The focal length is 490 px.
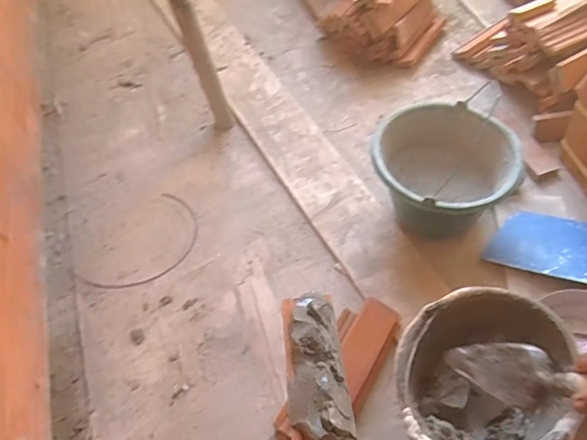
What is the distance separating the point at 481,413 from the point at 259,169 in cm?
68.2

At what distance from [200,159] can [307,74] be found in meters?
0.376

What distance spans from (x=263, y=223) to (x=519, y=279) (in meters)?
0.522

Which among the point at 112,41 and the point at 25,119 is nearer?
the point at 25,119

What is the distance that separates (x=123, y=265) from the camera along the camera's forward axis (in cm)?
101.2

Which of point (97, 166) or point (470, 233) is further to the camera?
point (97, 166)

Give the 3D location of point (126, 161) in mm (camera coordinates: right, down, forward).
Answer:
(-364, -129, 1187)

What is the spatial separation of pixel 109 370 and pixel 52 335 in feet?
0.443

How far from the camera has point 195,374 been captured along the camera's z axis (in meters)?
0.858

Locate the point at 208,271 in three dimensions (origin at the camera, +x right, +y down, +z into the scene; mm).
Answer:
(-157, 101, 981)

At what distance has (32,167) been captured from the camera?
1.144 metres

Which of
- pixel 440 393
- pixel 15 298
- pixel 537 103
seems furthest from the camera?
pixel 537 103

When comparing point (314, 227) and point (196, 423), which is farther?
point (314, 227)

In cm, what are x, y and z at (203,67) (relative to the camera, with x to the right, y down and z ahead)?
(-18.4, -32.3, 111.3)

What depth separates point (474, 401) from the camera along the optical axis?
71.1 cm

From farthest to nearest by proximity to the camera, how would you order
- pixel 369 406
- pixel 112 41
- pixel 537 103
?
pixel 112 41
pixel 537 103
pixel 369 406

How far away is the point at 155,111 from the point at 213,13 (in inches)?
16.36

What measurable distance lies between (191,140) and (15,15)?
1.876 ft

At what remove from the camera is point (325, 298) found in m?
0.606

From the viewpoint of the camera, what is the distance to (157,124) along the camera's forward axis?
4.079ft

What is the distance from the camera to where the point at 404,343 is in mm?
663

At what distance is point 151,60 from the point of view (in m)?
1.421

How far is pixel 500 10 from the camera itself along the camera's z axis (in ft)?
4.609
